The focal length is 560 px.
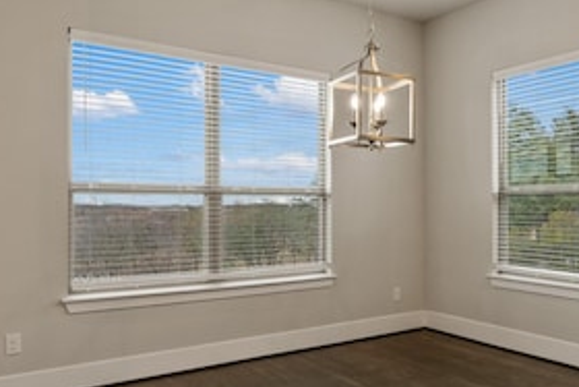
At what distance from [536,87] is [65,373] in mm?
4123

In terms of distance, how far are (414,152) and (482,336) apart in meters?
1.88

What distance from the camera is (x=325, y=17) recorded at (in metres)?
4.96

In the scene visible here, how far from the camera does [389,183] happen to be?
532 centimetres

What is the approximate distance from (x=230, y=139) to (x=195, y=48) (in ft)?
2.40

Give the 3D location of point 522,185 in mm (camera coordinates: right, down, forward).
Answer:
(1999, -67, 4611)

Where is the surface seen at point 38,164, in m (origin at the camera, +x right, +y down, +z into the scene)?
(-1.59, -0.18, 3.77)

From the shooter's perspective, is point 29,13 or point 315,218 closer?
point 29,13

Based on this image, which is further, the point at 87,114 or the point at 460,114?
the point at 460,114

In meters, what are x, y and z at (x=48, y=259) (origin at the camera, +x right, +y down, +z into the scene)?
(-1.54, 0.44, 3.79)

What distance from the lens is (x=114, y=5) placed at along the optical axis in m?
4.04

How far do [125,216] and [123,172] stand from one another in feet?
1.01

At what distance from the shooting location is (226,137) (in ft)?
14.7

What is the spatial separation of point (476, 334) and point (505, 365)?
2.42 feet

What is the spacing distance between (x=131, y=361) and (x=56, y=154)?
1.50 m

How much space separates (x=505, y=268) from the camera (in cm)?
468

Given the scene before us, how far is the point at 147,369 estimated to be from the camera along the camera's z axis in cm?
406

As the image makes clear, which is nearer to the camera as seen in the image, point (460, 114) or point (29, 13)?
point (29, 13)

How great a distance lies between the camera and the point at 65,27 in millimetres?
3874

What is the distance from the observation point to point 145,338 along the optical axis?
4072mm

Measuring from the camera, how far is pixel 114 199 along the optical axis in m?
4.04
